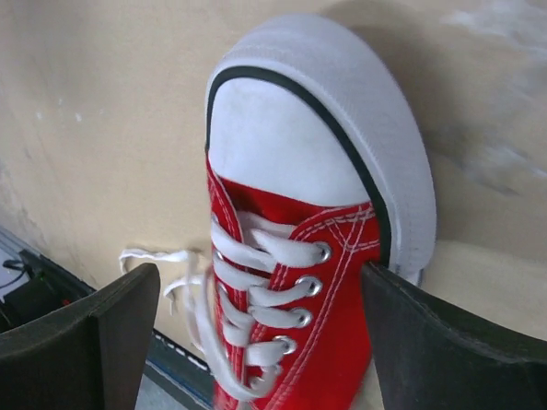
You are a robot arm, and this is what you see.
How far do the arm's fingertips sit from the shoe @ <321, 191>? Use a full sentence.
The distance separating the shoe @ <321, 191> from the fingertips is 1.6 inches.
